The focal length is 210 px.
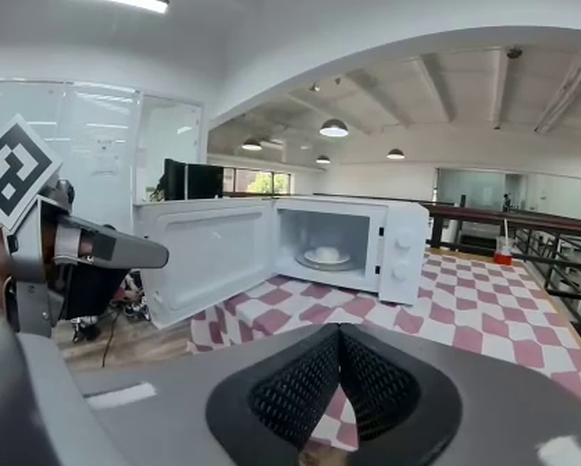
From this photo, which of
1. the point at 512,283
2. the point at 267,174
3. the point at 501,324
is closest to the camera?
the point at 501,324

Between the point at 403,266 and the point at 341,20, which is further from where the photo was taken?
the point at 341,20

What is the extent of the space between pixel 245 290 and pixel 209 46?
3.908m

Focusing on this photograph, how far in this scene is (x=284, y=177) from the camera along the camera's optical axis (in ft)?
19.331

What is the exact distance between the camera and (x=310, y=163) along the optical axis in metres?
5.887

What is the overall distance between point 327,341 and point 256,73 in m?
2.982

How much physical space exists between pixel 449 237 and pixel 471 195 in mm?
1338

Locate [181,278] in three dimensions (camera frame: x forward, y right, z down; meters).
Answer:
(0.438, -0.232, 0.097)

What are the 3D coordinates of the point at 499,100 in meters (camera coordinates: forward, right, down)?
(2.478, 4.195, -2.766)

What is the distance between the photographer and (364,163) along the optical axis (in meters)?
5.513

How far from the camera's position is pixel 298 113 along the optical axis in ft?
16.186

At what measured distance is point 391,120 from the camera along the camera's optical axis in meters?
4.579

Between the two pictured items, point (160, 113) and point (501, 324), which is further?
point (160, 113)

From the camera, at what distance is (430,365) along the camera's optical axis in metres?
0.061

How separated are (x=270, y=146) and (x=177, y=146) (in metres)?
3.057

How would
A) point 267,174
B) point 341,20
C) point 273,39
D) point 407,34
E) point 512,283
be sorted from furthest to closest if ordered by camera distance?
1. point 267,174
2. point 273,39
3. point 341,20
4. point 407,34
5. point 512,283

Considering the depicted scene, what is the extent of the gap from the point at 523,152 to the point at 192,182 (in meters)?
6.614

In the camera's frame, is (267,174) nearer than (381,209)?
No

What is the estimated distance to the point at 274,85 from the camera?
1.995 meters

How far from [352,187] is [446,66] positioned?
12.455 feet

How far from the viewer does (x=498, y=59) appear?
1696mm

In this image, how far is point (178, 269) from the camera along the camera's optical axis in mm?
430

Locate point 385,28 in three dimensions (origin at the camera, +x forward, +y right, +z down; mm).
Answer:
(1046, 622, -1536)
